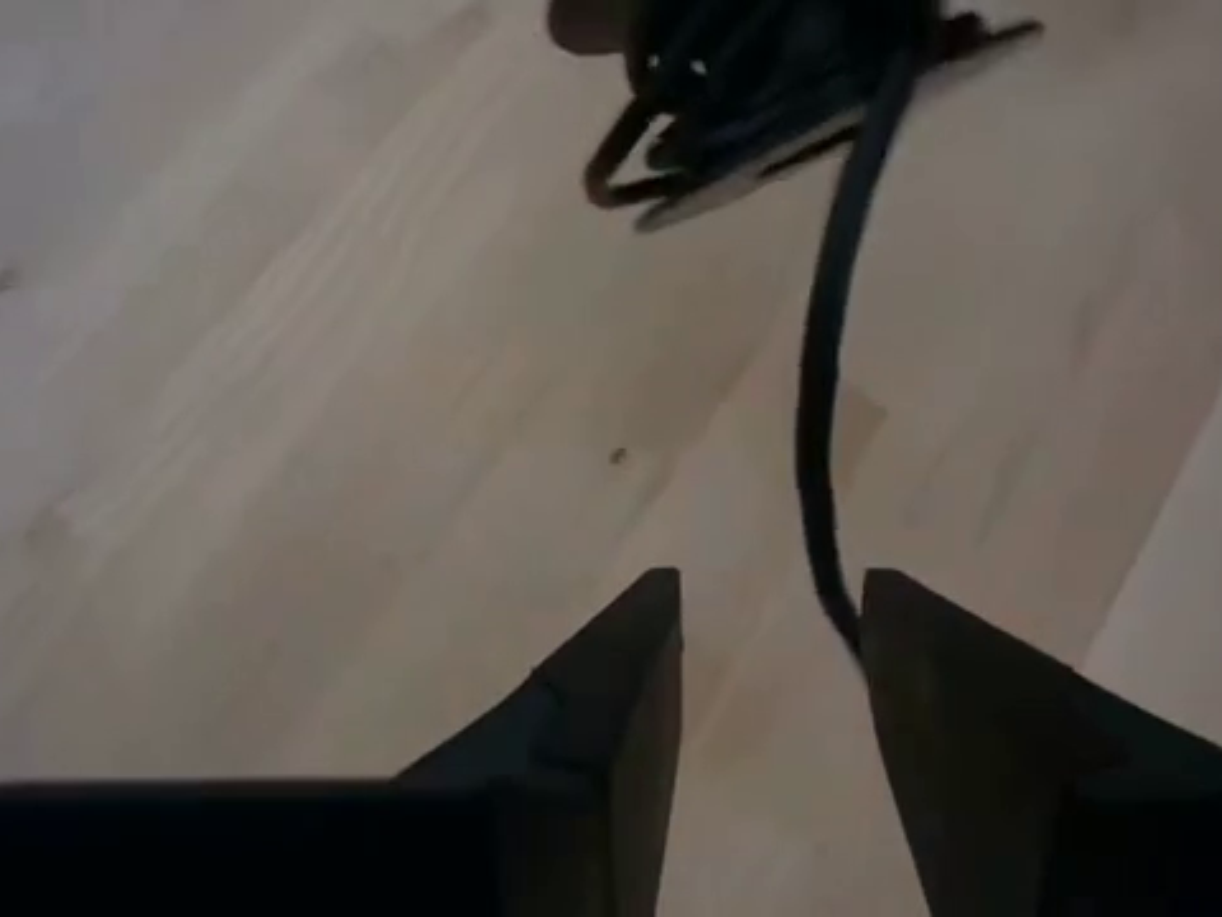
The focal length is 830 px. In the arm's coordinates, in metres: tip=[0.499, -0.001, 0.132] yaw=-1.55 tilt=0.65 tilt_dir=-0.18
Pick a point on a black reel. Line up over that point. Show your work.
Black reel: at (754, 72)
Where the gripper would land: (668, 660)
Error right in the image ≈ -0.003 m
Error up in the image ≈ 0.078 m
Image right, in the arm's axes = (cos(yaw), sin(yaw)) = (cos(-1.55), sin(-1.55)) = (0.021, -1.000)
Image up, in the arm's axes = (-sin(yaw), cos(yaw)) = (1.000, 0.021)
Move = error right × image right + error up × image up = -0.003 × (0.021, -1.000) + 0.078 × (1.000, 0.021) = (0.078, 0.005) m
Target = tip + move = (0.499, -0.001) + (0.078, 0.005) = (0.577, 0.004) m
Distance to move = √(0.078² + 0.005²) = 0.078 m
Lined up already (within 0.02 m)? 0.078 ≥ 0.02, so no
